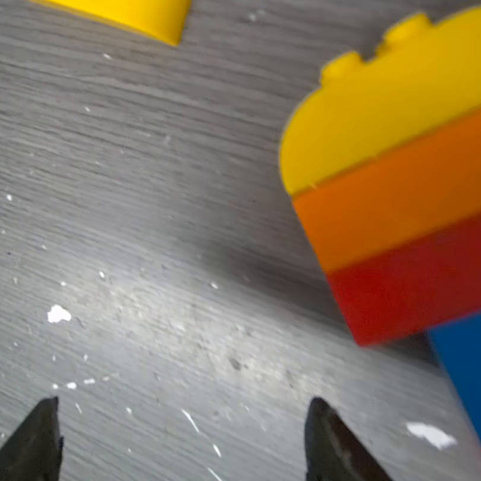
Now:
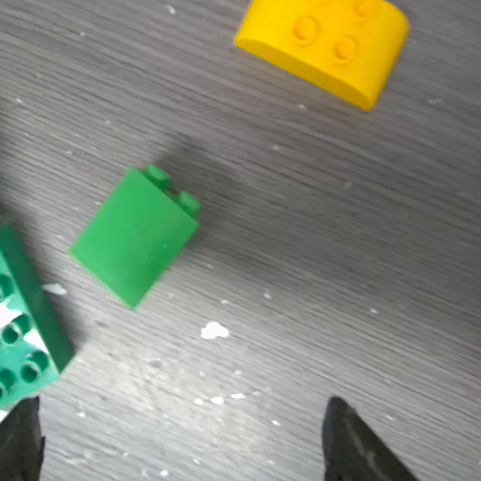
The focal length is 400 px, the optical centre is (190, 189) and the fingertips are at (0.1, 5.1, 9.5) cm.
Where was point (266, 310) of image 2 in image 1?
[104, 291]
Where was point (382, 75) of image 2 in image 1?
out of view
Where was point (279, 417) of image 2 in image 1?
[131, 404]
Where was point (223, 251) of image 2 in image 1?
[53, 230]
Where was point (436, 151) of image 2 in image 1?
[264, 80]
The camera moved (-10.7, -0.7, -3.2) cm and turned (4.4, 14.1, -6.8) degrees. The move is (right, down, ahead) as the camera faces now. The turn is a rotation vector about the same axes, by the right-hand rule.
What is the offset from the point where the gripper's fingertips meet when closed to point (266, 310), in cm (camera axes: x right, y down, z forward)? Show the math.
Match in image 1: (104, 291)
Lens distortion: small
Corrected for the turn = (104, 291) rotated by (-4.4, -14.1, 6.8) degrees = (-26, 317)
Shift in x = -26 − 266 = -292 px
Pixels from centre = -26 − 190 = -216 px
Depth = (focal length × move right − pixels from centre × move ahead) ÷ shift = (400 × (-10.7) − (-216) × (-3.2)) ÷ (-292) = (-4280 − 691.2) ÷ (-292) = -4971.2 ÷ (-292) = 17.0 cm
Right of the camera ≈ 3.3 cm
Down from the camera ≈ 4.8 cm
From the fingertips = (right, down, depth) − fingertips = (3.3, 4.8, 17.0) − (0.1, 5.1, 9.5) = (3.2, -0.3, 7.5) cm
If I closed now, would that point be between the fingertips? no
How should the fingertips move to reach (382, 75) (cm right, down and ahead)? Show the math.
Match in image 1: out of view, so can't triangulate
Estimated depth ≈ 15.2 cm
Right of the camera ≈ 7.3 cm
Down from the camera ≈ -4.0 cm
From the fingertips = (right, down, depth) − fingertips = (7.3, -4.0, 15.2) − (0.1, 5.1, 9.5) = (7.2, -9.1, 5.7) cm
If I closed now, would that point be between the fingertips? no
